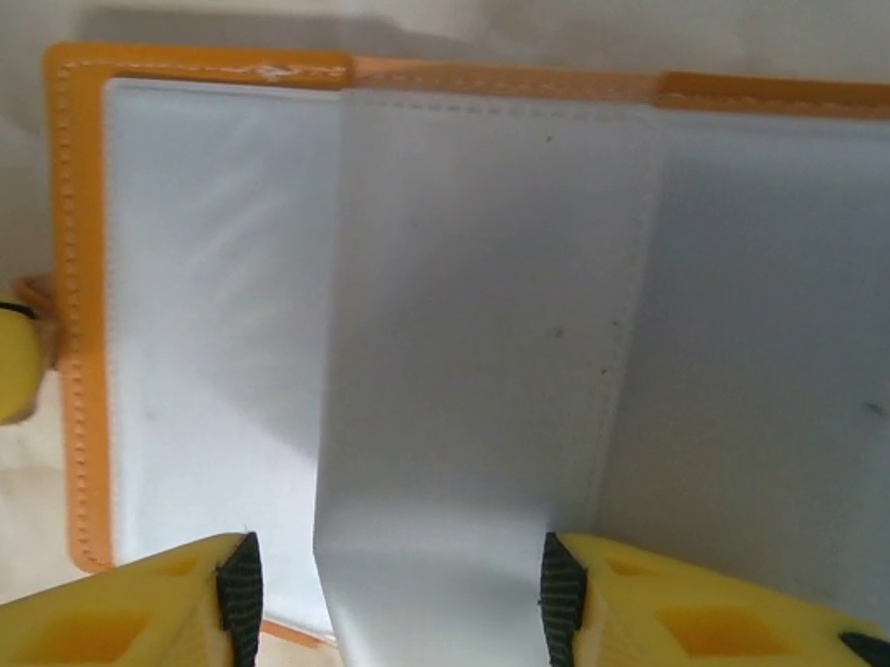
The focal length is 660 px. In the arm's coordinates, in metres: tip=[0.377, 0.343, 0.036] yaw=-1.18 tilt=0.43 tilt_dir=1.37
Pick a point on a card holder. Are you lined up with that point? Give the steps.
Card holder: at (87, 328)
Going straight down, the gripper lands at: (433, 518)
Error right in the picture ~ -0.070 m
Error up in the picture ~ 0.025 m
Picture right, in the arm's axes = (cos(yaw), sin(yaw)) = (cos(-1.18), sin(-1.18)) = (0.381, -0.925)
Picture up, in the arm's axes = (-sin(yaw), cos(yaw)) = (0.925, 0.381)
Move = error right * picture right + error up * picture up = -0.070 * (0.381, -0.925) + 0.025 * (0.925, 0.381) = (-0.004, 0.074) m
Goal = tip + move = (0.377, 0.343) + (-0.004, 0.074) = (0.373, 0.417) m
Length of the move = sqrt((-0.004)**2 + 0.074**2) = 0.074 m
Lined up (within 0.02 m)? 0.074 >= 0.02, so no
